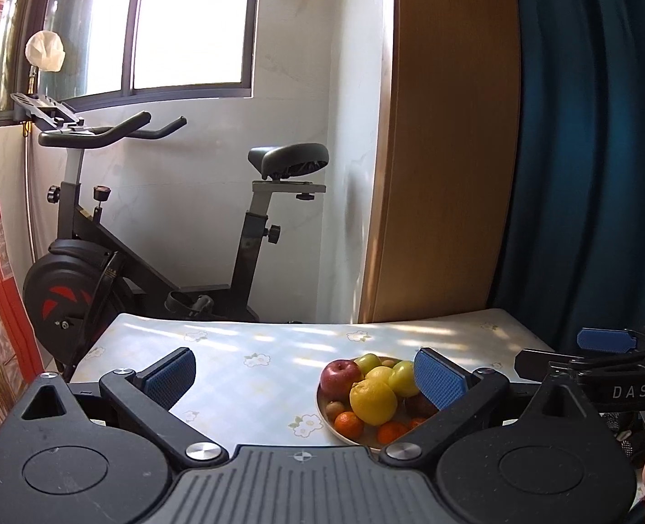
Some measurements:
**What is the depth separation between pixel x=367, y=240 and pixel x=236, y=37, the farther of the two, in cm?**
29.9

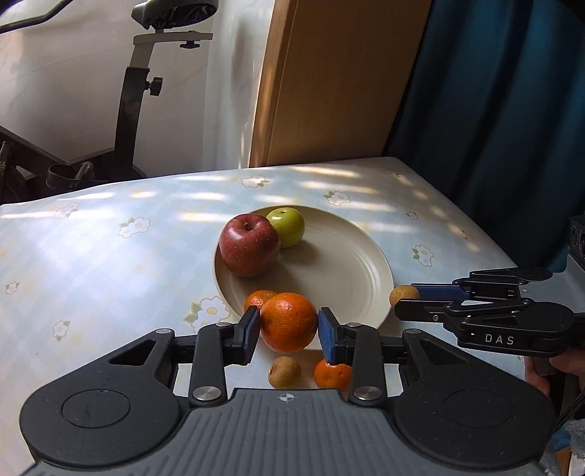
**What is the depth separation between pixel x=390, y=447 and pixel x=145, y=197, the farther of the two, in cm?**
32.3

